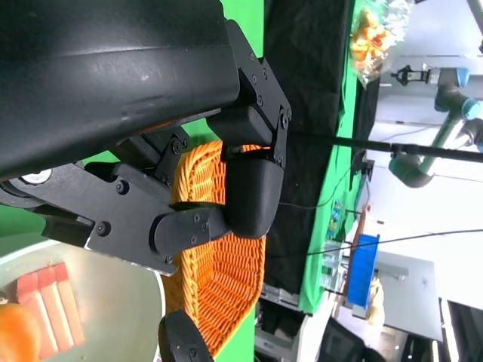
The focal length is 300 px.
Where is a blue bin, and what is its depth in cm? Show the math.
Position in the image: (364, 254)
Edge pixels: (356, 305), (367, 235)
Apparent span = √((367 − 356)² + (305 − 235)²) = 71 px
Physical span ≈ 26.1 cm
Depth = focal length × physical span / apparent span = 300 × 26.1 / 71 = 110.3 cm
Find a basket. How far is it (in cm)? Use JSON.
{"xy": [216, 283], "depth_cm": 50.2}
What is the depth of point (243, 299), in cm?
49.3
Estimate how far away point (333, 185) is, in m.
0.96
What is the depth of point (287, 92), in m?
0.86
